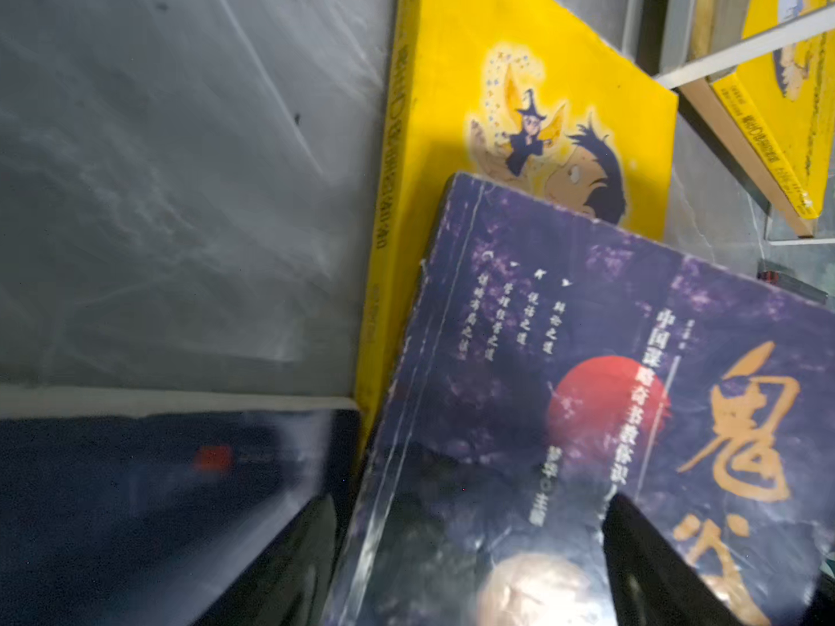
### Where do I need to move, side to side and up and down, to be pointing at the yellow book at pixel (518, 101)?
1.9 cm right and 8.6 cm up

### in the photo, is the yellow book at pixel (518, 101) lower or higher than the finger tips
higher

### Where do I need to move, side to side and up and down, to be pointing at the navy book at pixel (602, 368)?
3.8 cm right and 2.4 cm up

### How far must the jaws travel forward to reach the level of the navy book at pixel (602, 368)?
2.6 cm

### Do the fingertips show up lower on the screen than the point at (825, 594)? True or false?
false

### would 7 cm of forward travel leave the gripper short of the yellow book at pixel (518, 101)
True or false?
true

